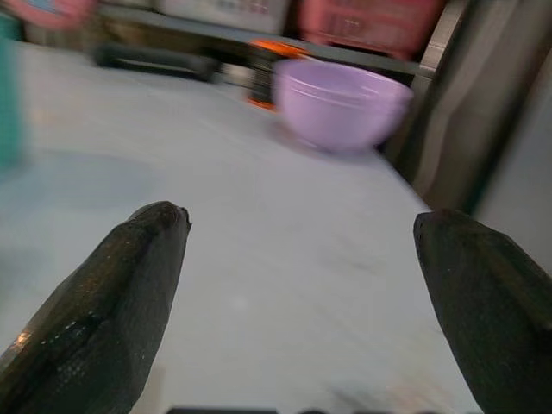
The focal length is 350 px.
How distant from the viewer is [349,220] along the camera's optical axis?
26.7cm

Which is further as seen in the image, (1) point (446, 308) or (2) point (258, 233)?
(2) point (258, 233)

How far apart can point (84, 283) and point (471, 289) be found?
0.250 feet

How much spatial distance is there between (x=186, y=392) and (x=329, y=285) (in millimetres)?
97

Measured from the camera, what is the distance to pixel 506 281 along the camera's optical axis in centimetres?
6.4

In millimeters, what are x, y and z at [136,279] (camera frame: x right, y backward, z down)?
(-26, -65, 15)

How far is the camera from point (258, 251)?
211 millimetres

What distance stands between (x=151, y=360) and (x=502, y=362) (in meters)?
0.070

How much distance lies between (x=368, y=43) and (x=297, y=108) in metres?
0.384

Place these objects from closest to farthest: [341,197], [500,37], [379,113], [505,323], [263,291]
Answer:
[505,323] → [263,291] → [341,197] → [379,113] → [500,37]

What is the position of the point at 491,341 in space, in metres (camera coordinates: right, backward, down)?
(0.042, -0.067, 0.028)

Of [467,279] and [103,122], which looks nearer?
[467,279]

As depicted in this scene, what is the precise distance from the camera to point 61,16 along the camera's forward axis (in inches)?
22.43

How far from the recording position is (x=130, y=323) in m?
0.063

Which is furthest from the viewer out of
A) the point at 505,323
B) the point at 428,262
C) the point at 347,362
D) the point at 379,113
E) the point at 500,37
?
the point at 500,37

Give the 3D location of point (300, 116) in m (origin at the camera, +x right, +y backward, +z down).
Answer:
(0.029, -0.378, -0.091)

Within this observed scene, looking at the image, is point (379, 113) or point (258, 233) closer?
point (258, 233)

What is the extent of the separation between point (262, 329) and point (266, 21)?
1.978 ft

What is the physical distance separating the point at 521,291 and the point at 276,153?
0.306 meters

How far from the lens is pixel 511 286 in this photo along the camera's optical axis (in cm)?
6.3

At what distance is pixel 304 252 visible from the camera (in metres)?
0.219

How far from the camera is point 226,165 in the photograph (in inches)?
12.30

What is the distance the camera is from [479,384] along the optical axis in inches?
2.80
